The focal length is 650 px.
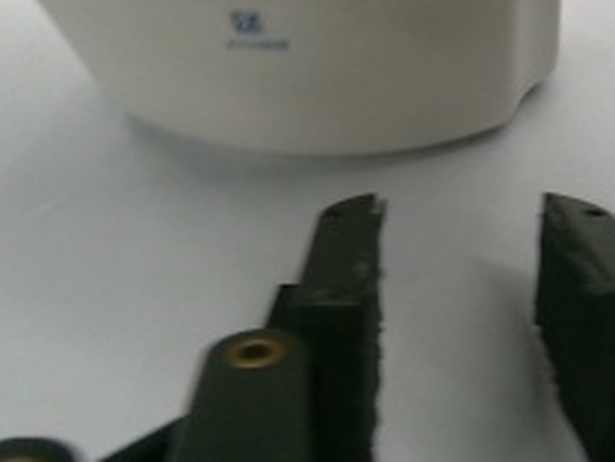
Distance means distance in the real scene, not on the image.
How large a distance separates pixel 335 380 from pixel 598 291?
1.25 inches

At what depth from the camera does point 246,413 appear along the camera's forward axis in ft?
0.202

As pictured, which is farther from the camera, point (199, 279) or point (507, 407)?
point (199, 279)

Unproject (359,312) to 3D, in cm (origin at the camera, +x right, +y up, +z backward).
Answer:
(0.6, -0.9, -7.2)

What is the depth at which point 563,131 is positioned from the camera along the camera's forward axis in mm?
127

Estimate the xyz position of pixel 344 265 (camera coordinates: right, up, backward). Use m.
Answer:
(0.005, -0.004, -0.079)

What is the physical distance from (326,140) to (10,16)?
0.100m

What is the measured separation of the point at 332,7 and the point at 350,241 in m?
0.036

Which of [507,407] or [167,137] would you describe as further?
[167,137]

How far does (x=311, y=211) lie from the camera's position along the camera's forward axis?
0.431 ft

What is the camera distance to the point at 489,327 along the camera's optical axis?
11.4cm

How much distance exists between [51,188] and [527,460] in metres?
0.112

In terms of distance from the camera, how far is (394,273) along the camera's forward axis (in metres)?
0.122

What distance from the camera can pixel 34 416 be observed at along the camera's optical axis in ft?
0.414

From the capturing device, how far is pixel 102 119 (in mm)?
153

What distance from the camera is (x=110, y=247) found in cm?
13.8

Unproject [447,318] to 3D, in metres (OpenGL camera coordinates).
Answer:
(0.026, -0.016, -0.116)

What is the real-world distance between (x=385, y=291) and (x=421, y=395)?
2.0cm

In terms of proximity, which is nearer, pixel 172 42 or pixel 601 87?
pixel 172 42

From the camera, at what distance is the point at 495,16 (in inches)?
3.89
